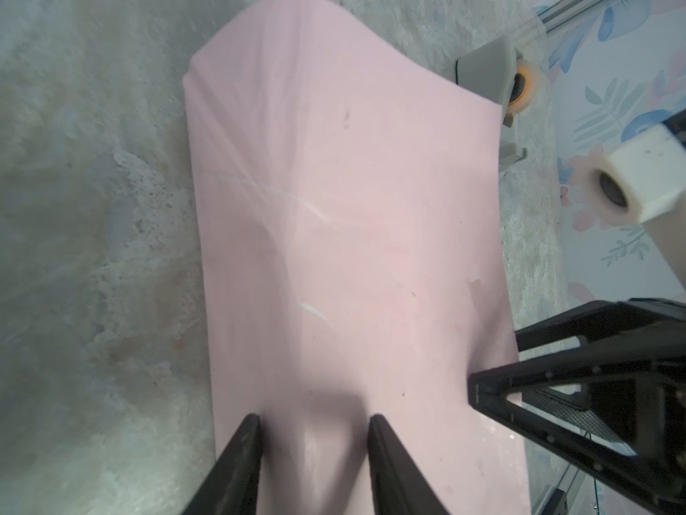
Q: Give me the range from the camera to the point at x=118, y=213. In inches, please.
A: 4.5 inches
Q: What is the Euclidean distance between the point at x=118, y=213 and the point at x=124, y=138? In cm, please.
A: 3.1 centimetres
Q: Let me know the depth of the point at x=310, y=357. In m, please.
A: 0.085 metres
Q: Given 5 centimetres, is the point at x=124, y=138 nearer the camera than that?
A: no
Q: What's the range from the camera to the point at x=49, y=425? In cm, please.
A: 9.4 centimetres
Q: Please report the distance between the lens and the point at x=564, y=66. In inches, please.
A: 24.2 inches
